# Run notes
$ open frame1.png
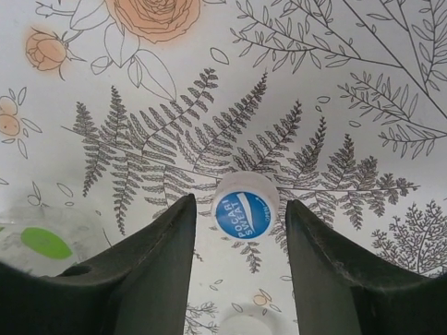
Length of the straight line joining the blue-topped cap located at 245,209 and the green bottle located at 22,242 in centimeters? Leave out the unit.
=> 9.8
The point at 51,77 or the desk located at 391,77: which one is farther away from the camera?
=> point at 51,77
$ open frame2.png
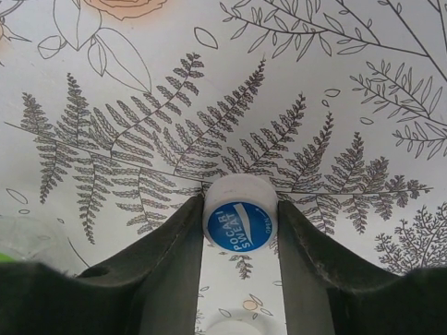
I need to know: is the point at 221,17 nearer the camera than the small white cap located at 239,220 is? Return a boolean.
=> True
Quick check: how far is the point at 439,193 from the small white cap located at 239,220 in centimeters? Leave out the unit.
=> 8.0
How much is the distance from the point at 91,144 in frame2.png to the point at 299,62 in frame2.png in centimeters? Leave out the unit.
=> 8.4
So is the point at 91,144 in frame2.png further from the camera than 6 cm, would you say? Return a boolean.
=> True
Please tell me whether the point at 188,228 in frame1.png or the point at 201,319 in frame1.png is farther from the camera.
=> point at 201,319 in frame1.png
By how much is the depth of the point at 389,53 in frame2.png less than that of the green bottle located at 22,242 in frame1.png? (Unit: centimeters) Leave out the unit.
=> 4.8
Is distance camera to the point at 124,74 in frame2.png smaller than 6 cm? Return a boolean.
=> False
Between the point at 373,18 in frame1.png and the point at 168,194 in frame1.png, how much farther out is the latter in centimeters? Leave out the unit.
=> 4.8
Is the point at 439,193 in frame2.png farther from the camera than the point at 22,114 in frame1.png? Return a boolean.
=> False
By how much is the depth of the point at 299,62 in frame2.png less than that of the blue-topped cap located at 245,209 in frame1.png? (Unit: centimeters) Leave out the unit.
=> 3.2
